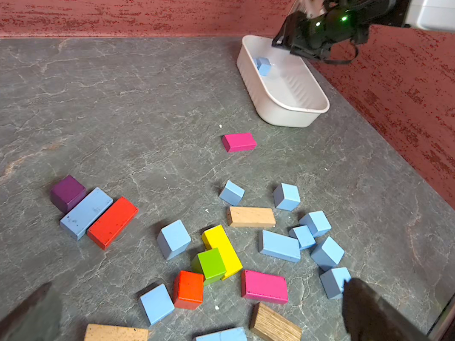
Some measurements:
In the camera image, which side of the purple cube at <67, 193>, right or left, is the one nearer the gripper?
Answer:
Right.
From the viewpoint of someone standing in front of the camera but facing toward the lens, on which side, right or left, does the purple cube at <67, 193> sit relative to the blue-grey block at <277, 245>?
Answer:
Right.
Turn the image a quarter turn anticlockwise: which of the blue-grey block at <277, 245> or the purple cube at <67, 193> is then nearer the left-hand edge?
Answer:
The purple cube.
